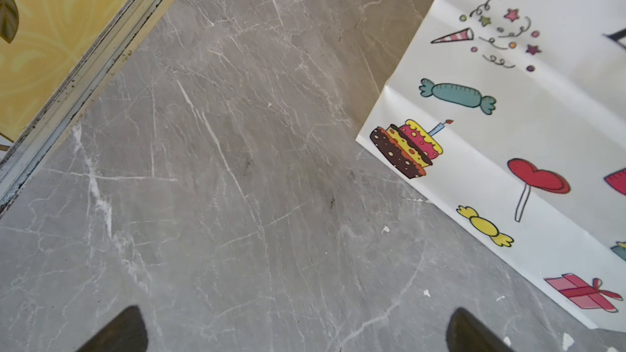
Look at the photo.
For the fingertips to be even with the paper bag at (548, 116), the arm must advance 6.6 centimetres.
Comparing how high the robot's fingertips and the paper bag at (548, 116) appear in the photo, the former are lower.
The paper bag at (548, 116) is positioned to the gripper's right.
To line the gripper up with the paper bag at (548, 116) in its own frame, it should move 11.5 centimetres to the right and 3.9 centimetres up.
